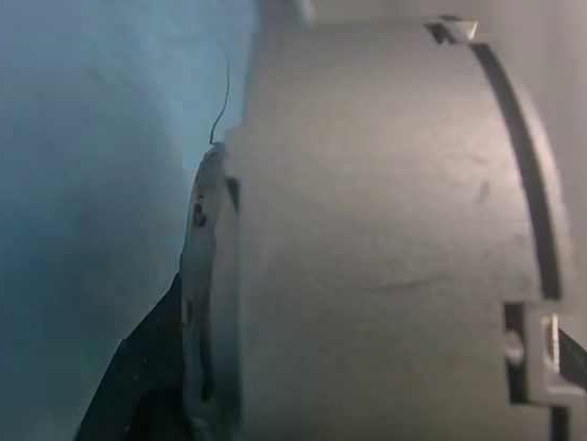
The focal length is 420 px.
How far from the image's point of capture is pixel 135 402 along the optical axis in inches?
2.44

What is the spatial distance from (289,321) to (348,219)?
0.015 m

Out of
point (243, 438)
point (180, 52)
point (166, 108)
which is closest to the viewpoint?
point (243, 438)

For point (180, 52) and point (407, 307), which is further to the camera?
point (180, 52)

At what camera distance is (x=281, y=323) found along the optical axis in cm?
5.4

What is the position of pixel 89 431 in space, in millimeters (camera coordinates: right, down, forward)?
(-30, 31, 59)

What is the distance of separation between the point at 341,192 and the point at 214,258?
20 millimetres

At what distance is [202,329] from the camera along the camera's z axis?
60 mm

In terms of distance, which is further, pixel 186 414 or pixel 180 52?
pixel 180 52

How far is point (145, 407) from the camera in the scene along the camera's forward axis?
2.48 inches

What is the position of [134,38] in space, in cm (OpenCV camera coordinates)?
(-6.5, -7.4, 16.7)

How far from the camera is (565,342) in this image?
0.073 m

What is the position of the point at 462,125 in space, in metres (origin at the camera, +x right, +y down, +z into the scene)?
(0.024, -0.013, 0.058)

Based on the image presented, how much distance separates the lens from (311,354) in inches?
2.13

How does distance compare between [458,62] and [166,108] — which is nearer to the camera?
[458,62]

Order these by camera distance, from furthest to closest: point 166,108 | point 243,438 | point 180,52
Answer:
point 180,52 → point 166,108 → point 243,438

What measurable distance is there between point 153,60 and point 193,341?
0.156 m

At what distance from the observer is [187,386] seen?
0.063 meters

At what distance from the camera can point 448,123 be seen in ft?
0.190

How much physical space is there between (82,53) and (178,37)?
9.5 centimetres

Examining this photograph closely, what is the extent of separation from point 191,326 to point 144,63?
0.146 metres

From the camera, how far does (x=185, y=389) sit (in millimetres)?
63
